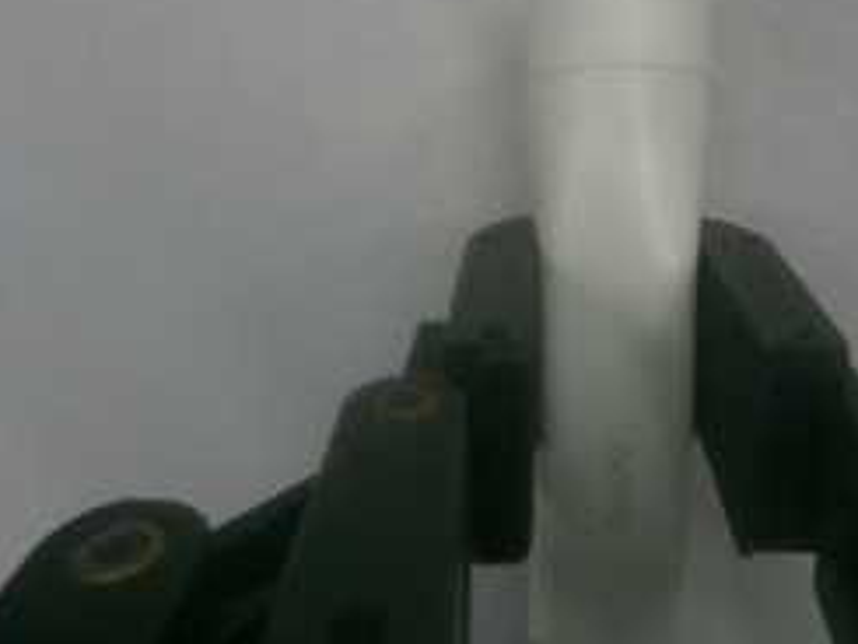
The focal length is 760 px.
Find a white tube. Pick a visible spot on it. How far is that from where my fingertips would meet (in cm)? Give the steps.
Where the fingertips would meet: at (601, 271), depth ≈ 11.2 cm
White tube: at (618, 159), depth ≈ 7.7 cm
Ahead = object depth − fingertip depth = 7.7 − 11.2 = -3.5 cm
Right of the fingertips ≈ -0.1 cm
Down from the fingertips ≈ -1.3 cm
Total distance = √(ahead² + right² + down²) = √((-3.5)² + (-0.1)² + (-1.3)²) = 3.7 cm
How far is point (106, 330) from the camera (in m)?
0.12
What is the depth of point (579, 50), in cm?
7.8
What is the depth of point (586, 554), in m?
0.08
